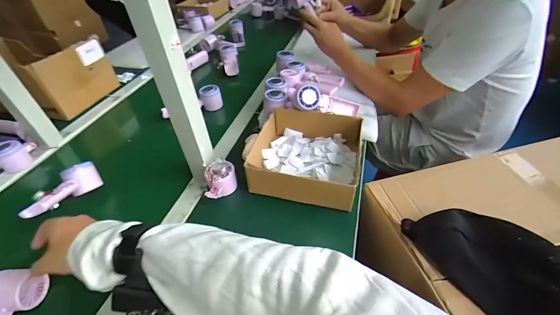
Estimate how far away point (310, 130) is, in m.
0.533
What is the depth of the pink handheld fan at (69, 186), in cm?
49.9
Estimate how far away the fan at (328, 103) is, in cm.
63.2
